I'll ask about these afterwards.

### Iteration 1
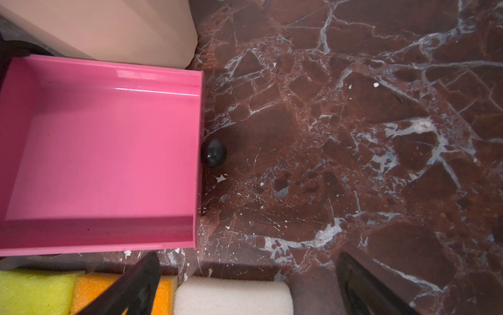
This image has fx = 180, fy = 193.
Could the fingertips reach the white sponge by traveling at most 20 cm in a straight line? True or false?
True.


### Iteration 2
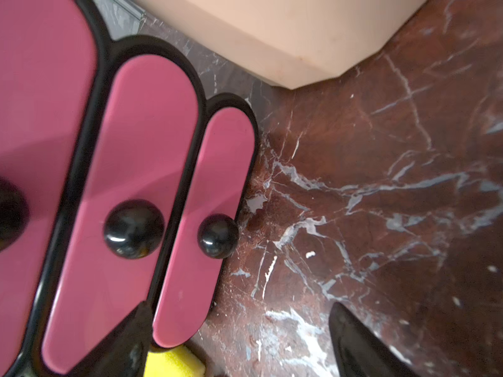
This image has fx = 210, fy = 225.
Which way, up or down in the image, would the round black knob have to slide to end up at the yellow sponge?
Down.

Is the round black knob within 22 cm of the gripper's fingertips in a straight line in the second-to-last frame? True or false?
True.

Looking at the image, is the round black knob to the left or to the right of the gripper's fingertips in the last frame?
Left.

